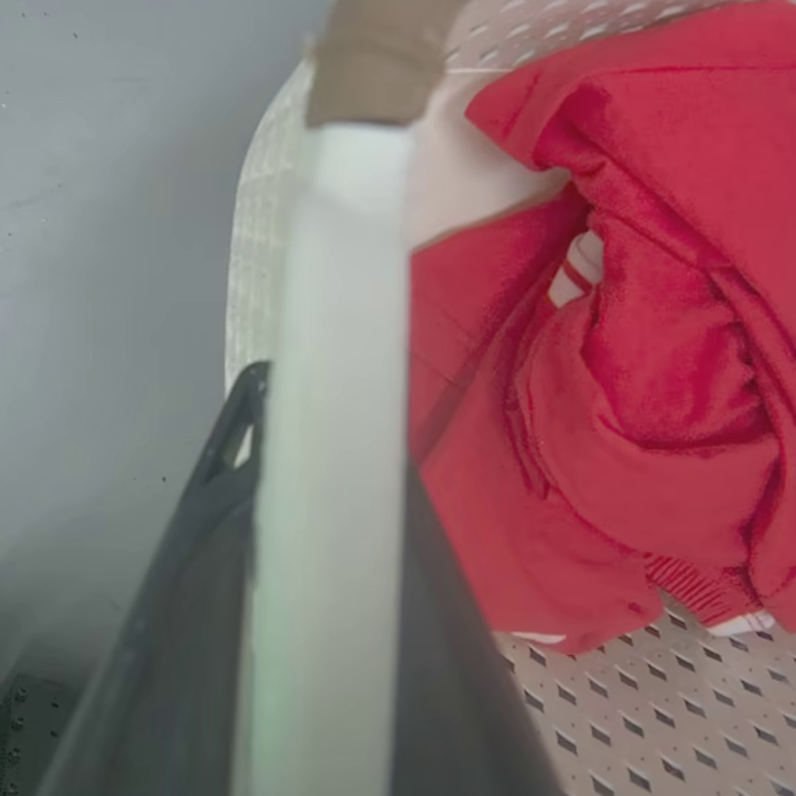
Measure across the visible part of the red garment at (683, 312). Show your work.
Actual span ≈ 19.4 cm
Edge pixels: (680, 600), (687, 18)
Span in pixels = √((687 - 680)² + (600 - 18)²) = 582 px
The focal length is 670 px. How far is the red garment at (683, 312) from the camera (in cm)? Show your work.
Distance from the camera = focal length × actual span / span in pixels = 670 × 19.4 / 582 = 22.3 cm
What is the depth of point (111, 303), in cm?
41.3
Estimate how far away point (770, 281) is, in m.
0.200
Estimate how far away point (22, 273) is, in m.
0.403
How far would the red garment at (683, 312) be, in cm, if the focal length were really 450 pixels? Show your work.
Distance from the camera = focal length × actual span / span in pixels = 450 × 19.4 / 582 = 15.0 cm
